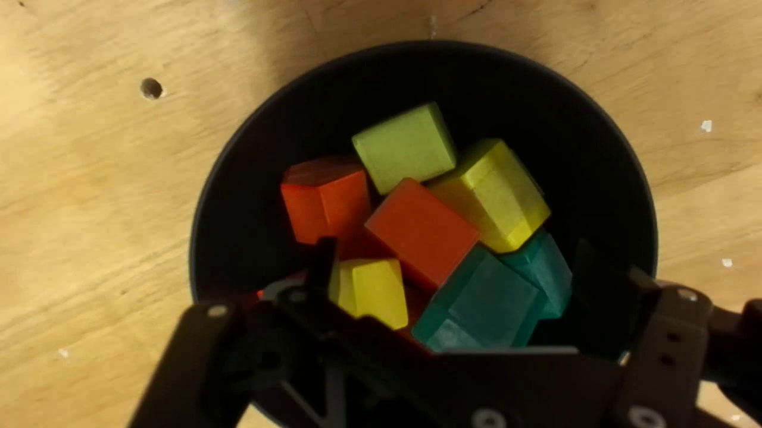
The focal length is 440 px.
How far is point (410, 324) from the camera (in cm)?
17.5
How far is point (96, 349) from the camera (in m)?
0.243
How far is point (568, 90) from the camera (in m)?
0.147
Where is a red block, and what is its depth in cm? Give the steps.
Position in the image: (423, 231)
Opposite edges: (382, 203), (458, 265)
Size in pixels = sqrt((458 - 382)**2 + (265 - 203)**2) = 98 px
Physical size ~ 3.8 cm
Depth = focal length * physical size / size in pixels = 440 * 3.8 / 98 = 17.1 cm
